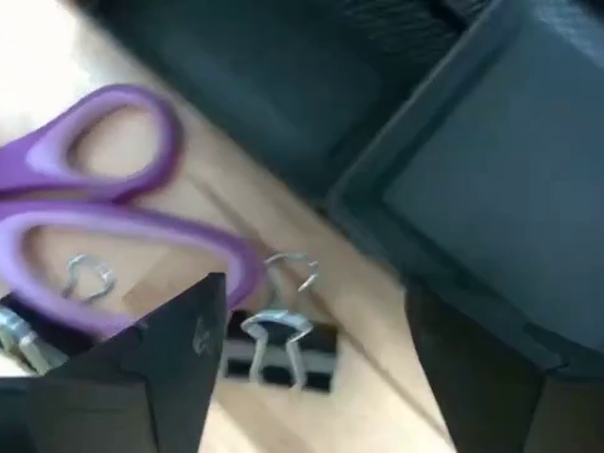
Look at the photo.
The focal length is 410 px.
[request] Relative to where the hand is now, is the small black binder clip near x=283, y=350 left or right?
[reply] left
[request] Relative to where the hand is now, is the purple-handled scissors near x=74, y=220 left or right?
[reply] left
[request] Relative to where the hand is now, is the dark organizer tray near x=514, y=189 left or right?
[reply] right
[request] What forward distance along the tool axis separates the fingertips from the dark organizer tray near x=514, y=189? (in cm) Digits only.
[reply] 2.3
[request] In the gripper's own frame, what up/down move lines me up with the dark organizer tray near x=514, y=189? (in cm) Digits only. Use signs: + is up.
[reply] 2.3
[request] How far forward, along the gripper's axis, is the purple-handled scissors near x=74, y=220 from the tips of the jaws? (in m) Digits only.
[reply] 0.024
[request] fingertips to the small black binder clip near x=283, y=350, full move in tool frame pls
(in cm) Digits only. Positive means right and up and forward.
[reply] [-1.1, -2.4, 0.8]
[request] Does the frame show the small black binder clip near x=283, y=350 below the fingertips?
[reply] yes
